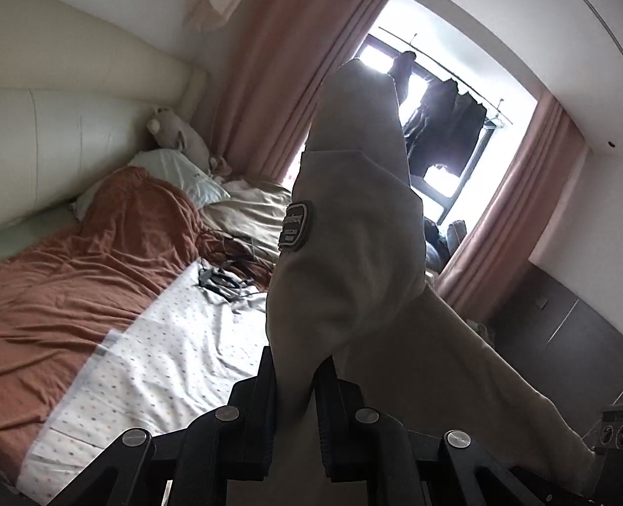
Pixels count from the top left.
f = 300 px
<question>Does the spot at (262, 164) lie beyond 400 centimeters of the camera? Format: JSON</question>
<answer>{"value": false}</answer>
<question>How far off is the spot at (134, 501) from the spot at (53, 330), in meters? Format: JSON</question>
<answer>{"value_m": 0.594}</answer>
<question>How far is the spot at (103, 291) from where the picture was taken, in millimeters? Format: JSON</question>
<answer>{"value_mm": 592}</answer>
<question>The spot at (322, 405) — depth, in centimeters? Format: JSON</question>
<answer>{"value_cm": 8.0}</answer>
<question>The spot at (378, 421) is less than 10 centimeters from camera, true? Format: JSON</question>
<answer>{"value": true}</answer>
